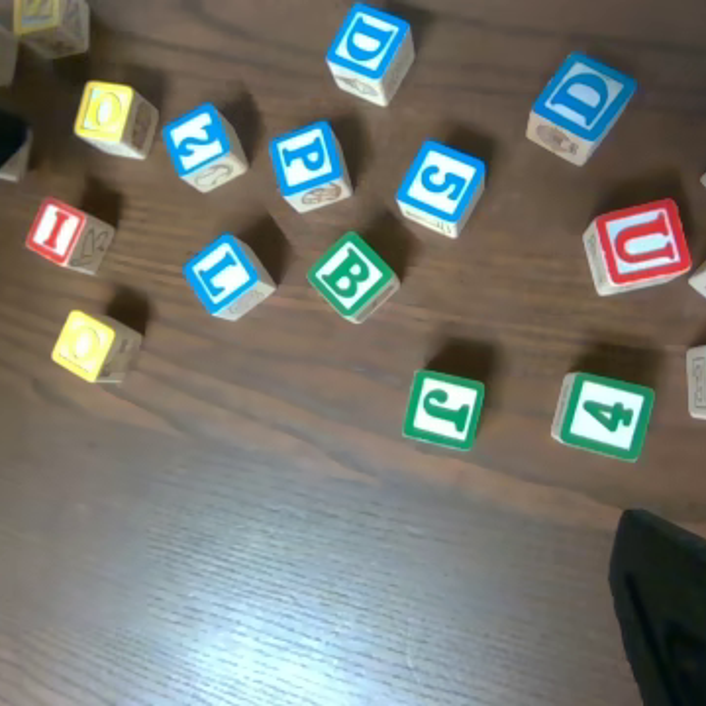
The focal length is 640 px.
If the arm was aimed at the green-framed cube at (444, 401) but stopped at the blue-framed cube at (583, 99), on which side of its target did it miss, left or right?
right
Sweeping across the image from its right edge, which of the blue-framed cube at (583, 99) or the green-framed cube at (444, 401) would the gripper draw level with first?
the blue-framed cube
